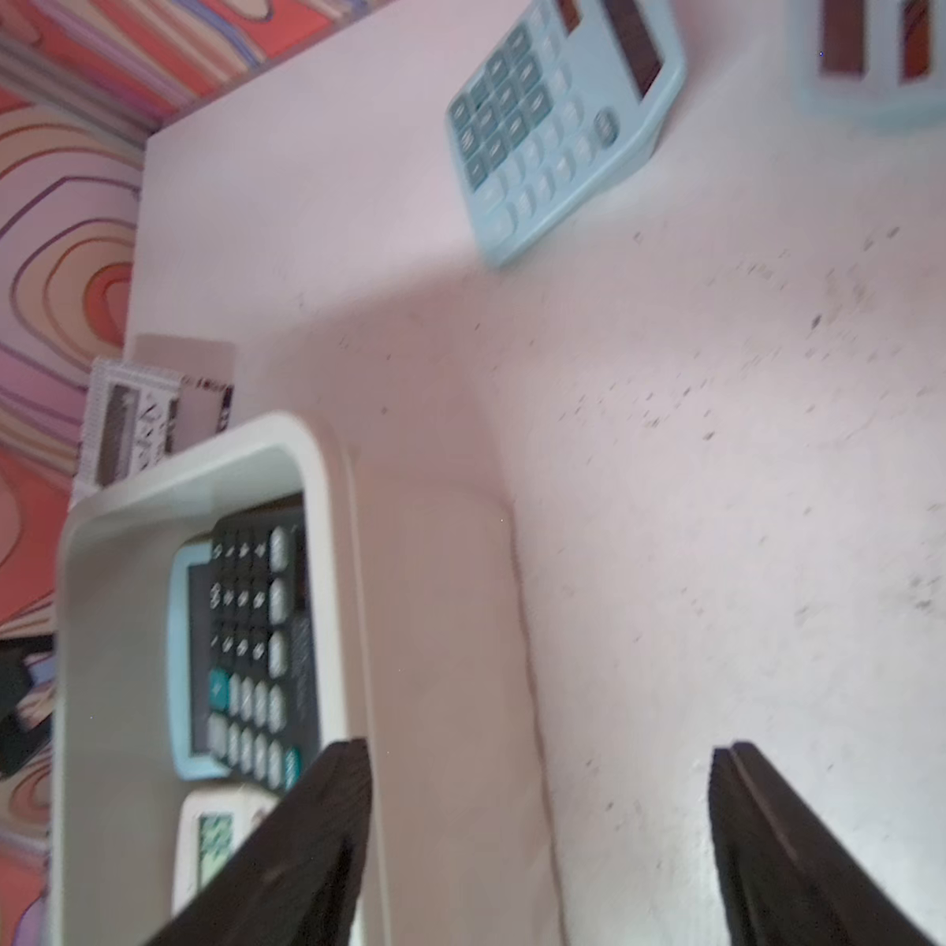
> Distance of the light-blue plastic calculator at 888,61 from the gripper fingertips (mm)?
269 mm
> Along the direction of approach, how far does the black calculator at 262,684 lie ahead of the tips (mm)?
117 mm
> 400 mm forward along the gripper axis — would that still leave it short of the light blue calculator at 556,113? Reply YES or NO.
NO
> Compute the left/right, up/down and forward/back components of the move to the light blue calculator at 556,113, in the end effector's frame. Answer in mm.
Right 1 mm / up 122 mm / forward 280 mm
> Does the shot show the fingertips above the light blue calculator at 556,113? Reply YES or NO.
NO
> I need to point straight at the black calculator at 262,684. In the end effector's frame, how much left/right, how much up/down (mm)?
Left 136 mm / down 106 mm
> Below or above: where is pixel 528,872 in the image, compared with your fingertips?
Below
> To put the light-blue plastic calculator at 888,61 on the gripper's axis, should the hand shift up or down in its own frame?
Up
